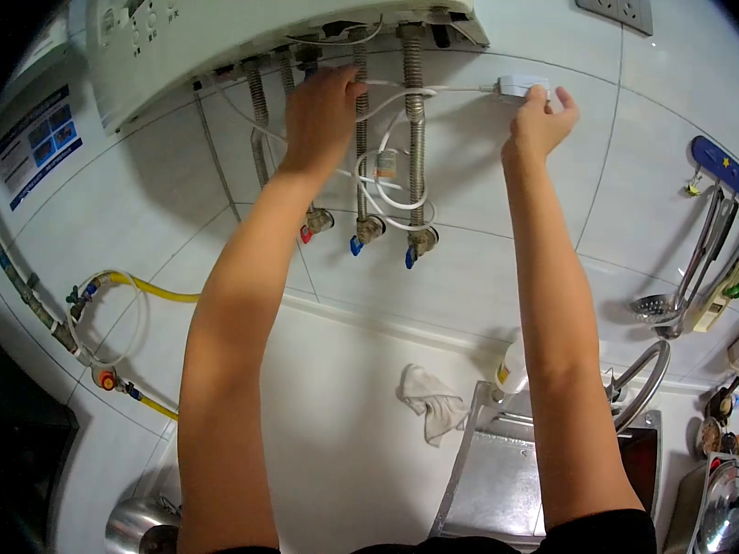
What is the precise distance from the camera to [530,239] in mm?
237

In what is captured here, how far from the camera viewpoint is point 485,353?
0.663m

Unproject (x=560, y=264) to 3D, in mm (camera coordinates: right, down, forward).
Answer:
(177, -13, 220)

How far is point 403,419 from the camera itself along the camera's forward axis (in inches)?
24.34

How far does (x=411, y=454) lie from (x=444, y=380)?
0.859 ft

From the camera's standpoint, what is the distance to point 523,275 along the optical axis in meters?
0.256

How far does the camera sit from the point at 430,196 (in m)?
0.446

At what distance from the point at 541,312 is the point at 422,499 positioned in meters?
0.513

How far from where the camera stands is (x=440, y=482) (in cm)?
48.5

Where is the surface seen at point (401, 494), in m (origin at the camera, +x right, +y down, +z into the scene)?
(0.063, 0.483, 0.488)

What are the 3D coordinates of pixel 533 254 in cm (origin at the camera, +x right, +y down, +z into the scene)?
(15.5, -2.3, 23.5)

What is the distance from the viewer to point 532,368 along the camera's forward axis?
242 mm

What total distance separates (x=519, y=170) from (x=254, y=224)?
0.820ft

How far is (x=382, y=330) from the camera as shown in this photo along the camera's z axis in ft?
2.477

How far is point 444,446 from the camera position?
0.543m
